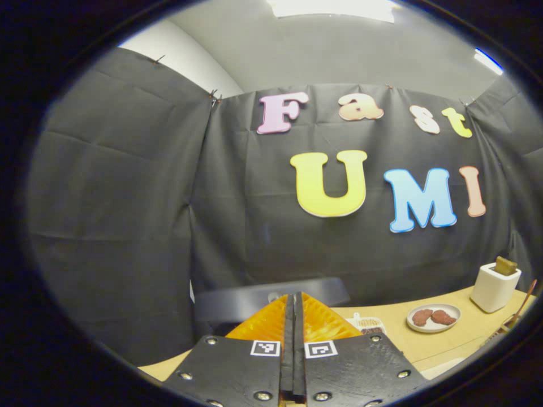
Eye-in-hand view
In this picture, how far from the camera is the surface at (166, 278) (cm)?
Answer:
74.0 centimeters
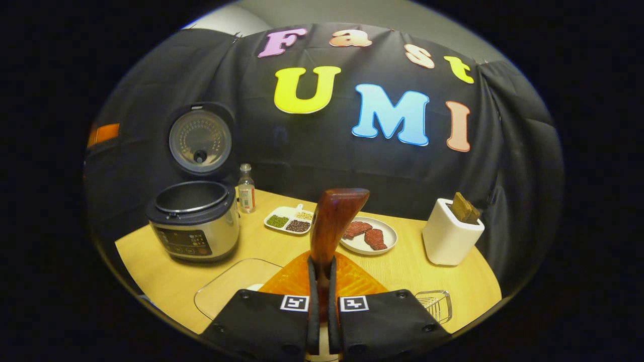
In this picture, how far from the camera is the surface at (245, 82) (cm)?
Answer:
64.1 centimeters
